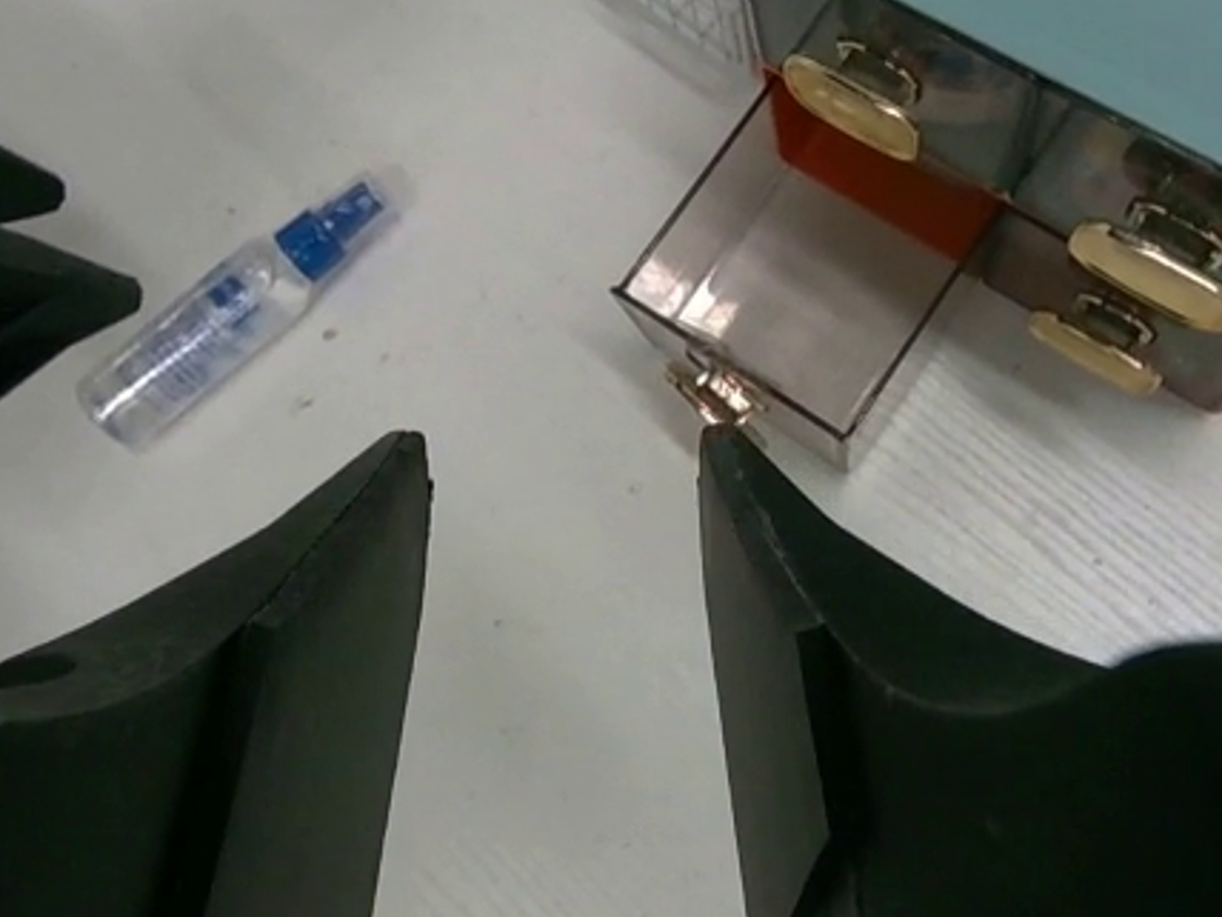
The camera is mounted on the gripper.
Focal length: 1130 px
### Is the bottle seen at (226, 321) skinnier than 2 cm?
nope

### Right or left: which way would the drawer seen at (1183, 235) need to move to be horizontally centred in the frame?
left

### When the drawer seen at (1183, 235) is moved to the bottle seen at (226, 321), does it go right or left in the photo?
left

### The drawer seen at (1183, 235) is where the bottle seen at (226, 321) needs to go. Does it have to move closer to the camera or farther from the camera?
closer

